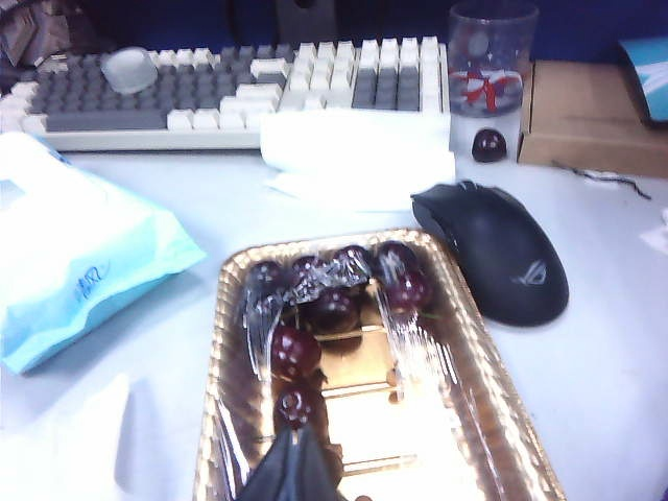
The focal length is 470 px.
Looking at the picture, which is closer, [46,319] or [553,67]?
[46,319]

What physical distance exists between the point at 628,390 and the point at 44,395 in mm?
296

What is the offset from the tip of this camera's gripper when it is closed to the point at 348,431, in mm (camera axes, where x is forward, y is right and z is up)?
(125, 13, -47)

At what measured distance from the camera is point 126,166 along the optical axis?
1.408 ft

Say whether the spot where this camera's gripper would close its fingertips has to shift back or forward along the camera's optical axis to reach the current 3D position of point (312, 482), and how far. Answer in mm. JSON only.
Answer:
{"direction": "back", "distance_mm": 18}

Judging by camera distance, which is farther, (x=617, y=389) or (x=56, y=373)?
(x=56, y=373)

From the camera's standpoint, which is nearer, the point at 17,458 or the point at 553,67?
the point at 17,458

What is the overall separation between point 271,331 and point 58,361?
126 mm

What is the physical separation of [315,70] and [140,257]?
26.4 centimetres

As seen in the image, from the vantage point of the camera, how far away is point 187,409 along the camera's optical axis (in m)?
0.238

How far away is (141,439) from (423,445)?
0.434 ft

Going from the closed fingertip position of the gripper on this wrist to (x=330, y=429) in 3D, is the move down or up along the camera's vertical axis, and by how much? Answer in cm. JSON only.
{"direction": "down", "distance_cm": 4.7}

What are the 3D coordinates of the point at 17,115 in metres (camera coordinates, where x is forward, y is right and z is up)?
(0.456, -0.309, 0.128)

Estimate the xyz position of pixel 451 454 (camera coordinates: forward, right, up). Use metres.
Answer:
(0.208, 0.049, -0.090)

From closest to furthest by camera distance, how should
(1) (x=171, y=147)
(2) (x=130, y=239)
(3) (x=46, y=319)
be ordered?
(3) (x=46, y=319) < (2) (x=130, y=239) < (1) (x=171, y=147)

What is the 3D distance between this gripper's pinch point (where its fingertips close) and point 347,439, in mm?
132

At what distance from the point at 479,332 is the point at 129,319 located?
20.2 centimetres

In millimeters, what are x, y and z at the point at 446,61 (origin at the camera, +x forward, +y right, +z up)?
(449, 100, 177)

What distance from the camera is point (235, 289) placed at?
27.7cm

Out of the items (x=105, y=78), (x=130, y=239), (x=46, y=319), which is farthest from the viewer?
(x=105, y=78)

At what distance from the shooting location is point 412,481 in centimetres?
20.1

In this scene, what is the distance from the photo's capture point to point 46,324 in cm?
25.0

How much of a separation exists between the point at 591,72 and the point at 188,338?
18.27 inches

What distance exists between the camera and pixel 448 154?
36.9cm

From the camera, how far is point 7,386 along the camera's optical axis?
0.254m

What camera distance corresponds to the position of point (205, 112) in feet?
1.371

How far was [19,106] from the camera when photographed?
0.466 metres
